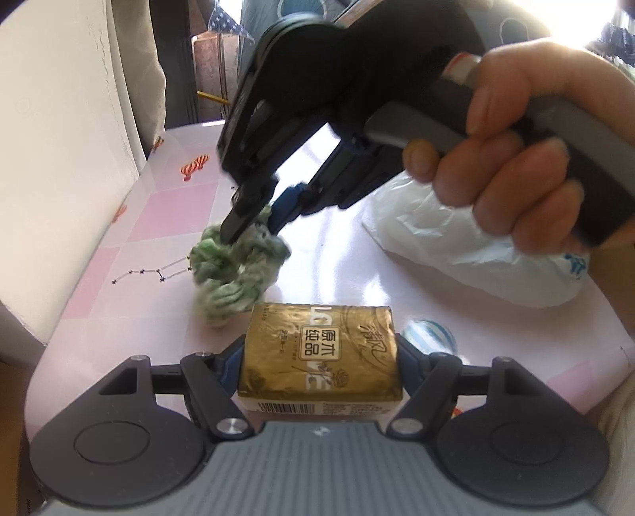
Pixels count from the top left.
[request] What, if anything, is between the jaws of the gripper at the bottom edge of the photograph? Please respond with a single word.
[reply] Package
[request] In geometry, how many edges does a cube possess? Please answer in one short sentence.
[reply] A cube possesses twelve edges.
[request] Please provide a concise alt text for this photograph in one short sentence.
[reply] Above a pink checkered surface, one gripper clasps a gold package while a hand operates another near a green scrunchie.
[request] does the gold tissue pack @ (322, 349) sit closer to the lens than the spot at (162, 51) does
Yes or no?
[reply] Yes.
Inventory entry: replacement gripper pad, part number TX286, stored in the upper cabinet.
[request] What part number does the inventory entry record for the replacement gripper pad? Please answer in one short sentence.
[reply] The recorded part number is TX286.
[request] What's the 3D distance the spot at (464, 347) to the pink table @ (167, 214)? No need to be exact.
[reply] 0.33 meters.
[request] Give me the range from the camera to the spot at (240, 315). No need to be exact.
[reply] 0.22 meters.
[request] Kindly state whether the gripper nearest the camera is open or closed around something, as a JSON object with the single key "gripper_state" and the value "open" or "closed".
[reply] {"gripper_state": "closed"}
